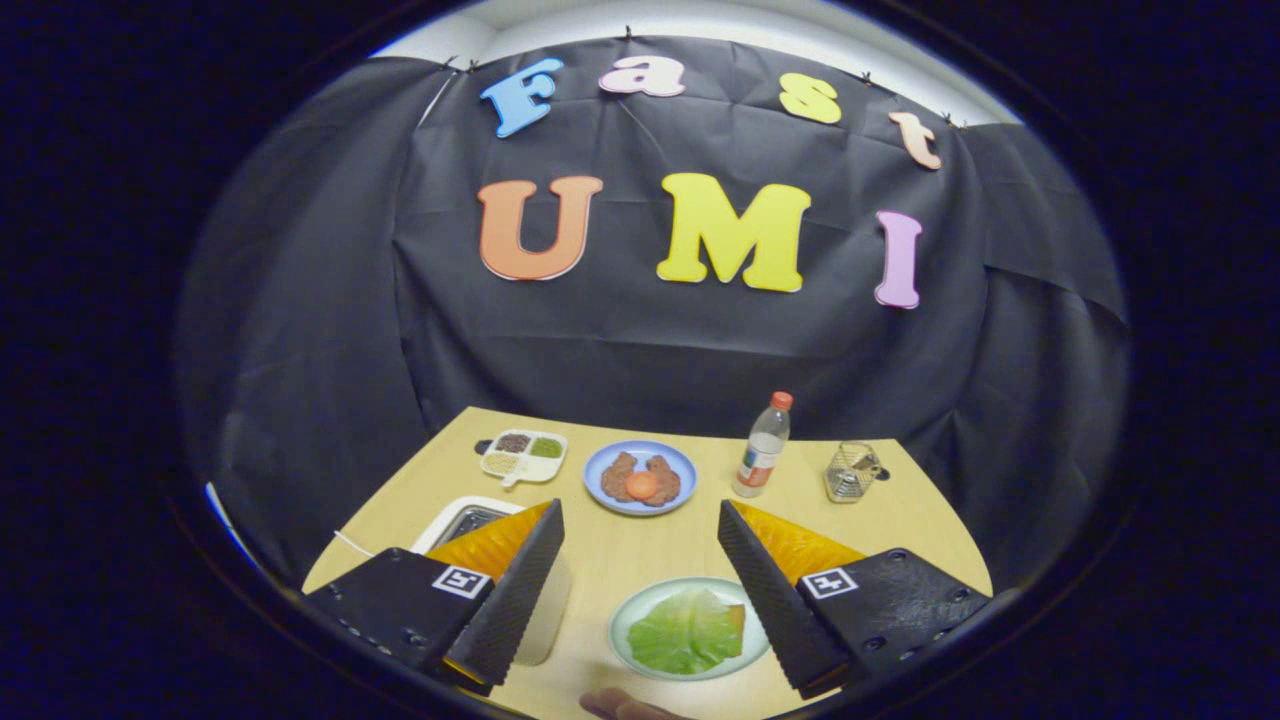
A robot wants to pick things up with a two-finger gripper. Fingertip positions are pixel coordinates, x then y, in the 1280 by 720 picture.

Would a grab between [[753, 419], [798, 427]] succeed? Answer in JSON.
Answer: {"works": false, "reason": "misses"}

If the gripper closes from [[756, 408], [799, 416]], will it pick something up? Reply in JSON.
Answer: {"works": true}

